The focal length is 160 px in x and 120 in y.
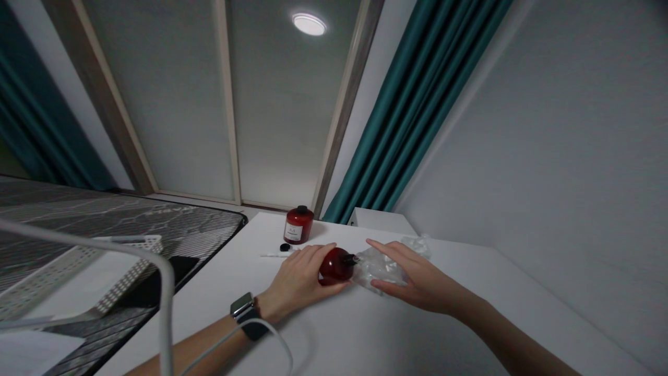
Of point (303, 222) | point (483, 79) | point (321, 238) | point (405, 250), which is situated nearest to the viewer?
point (405, 250)

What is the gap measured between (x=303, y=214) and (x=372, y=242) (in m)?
0.212

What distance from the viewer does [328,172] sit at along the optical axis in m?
1.336

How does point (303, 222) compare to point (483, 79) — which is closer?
point (303, 222)

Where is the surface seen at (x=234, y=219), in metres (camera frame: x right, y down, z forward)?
(-0.486, 0.187, 0.802)

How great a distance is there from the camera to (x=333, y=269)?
0.278 metres

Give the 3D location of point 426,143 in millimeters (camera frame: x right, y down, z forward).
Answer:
(590, -398, 1045)

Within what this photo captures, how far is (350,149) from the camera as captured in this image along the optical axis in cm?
114.1

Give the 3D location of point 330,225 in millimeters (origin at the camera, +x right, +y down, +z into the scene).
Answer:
(-12, 162, 570)

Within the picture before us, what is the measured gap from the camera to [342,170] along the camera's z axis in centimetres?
124.5

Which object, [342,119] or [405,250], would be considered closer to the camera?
[405,250]

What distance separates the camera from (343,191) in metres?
1.322

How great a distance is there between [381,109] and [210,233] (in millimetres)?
1175

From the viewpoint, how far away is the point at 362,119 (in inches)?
41.03

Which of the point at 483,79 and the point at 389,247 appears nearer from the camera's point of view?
the point at 389,247

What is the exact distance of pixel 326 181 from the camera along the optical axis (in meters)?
1.384

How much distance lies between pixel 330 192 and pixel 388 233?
873 mm

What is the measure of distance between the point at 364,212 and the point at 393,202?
0.961ft

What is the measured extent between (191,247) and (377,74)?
1409mm

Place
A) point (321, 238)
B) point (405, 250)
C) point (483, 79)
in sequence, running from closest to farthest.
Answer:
1. point (405, 250)
2. point (321, 238)
3. point (483, 79)

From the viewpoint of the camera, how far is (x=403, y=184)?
1233 mm

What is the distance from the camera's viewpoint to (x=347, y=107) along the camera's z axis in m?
1.038

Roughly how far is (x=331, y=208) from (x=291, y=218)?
107.4cm
